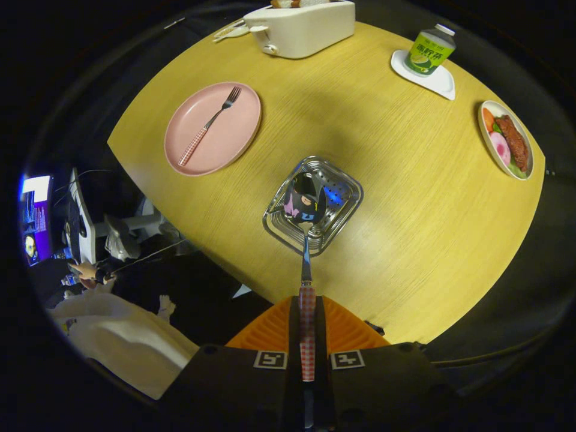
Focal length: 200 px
1. How far is the spot at 262,243 located from the pink plate located at 213,129 in m? Round it. Leave out the unit.
0.25
2. In the actual world, the wooden tabletop located at 401,198 is how far from the spot at 416,128 in m? Round it. Leave out the unit.
0.14
3. Guess how far the spot at 303,104 is from the lens. [m] Round it. Leave out the unit.
0.27
4. What distance separates the pink plate located at 213,129 from the camera in m? Round it. Leave out the unit.
0.30
5. distance from camera to the spot at 262,243 in m? Round it. Leave out the unit.
0.31
6. Checking: how far is the wooden tabletop located at 401,198 from my camera right now in m? Round it. Leave out the unit.
0.26
